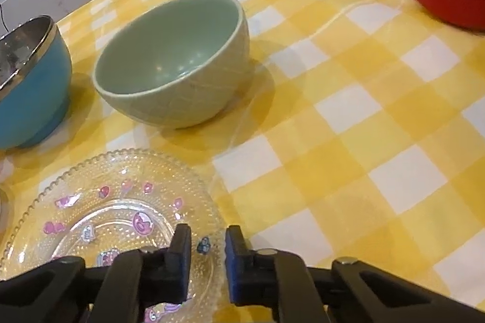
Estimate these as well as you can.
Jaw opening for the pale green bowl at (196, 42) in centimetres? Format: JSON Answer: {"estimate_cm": 8.2}
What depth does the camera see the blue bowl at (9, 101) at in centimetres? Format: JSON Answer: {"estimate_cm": 22.6}
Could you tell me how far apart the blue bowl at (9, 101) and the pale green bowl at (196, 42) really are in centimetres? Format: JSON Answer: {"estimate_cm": 13.6}
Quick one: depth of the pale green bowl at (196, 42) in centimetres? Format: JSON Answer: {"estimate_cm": 23.6}
